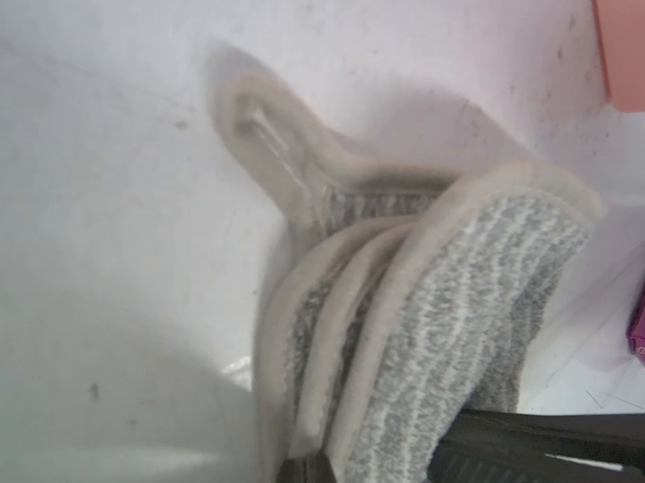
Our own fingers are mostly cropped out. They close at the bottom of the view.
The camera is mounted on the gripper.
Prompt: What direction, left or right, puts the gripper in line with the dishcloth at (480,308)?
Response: right

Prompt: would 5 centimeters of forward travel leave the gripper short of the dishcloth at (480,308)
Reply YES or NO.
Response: NO

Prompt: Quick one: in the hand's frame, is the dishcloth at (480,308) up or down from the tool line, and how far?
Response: up 3.2 centimeters

